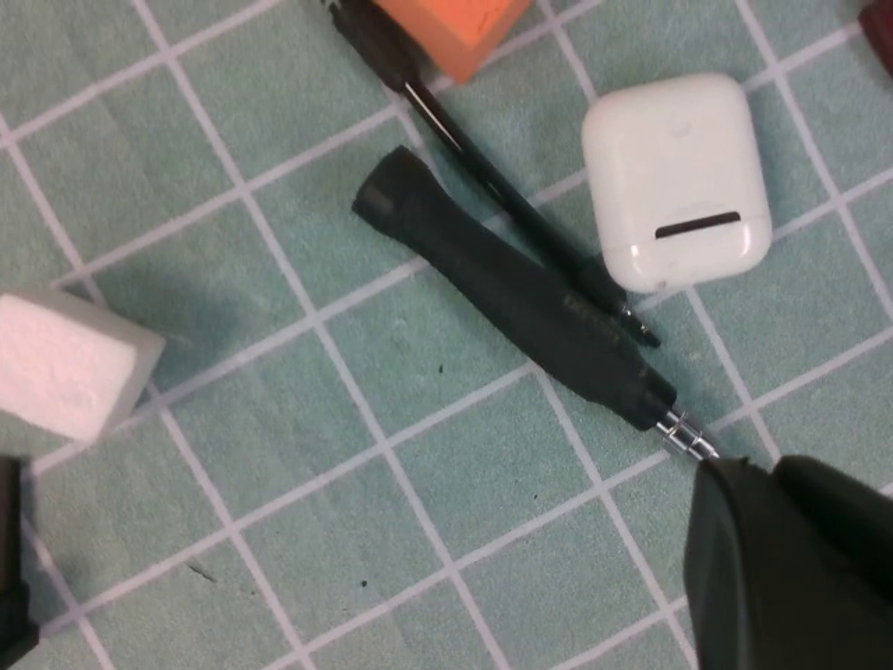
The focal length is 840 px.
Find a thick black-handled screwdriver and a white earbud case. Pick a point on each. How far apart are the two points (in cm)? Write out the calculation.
Thick black-handled screwdriver: pixel (532, 300), depth ≈ 21.7 cm
White earbud case: pixel (677, 180), depth ≈ 21.8 cm
Difference across the image ≈ 4.8 cm
Depth difference = 21.8 − 21.7 = 0.1 cm
Distance = √(difference across the image² + depth difference²) = √(4.8² + 0.1²) = 4.8 cm
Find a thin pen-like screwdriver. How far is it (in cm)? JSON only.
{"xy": [489, 180], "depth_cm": 23.0}
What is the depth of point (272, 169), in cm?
23.2
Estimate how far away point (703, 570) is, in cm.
11.1
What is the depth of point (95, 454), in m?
0.233
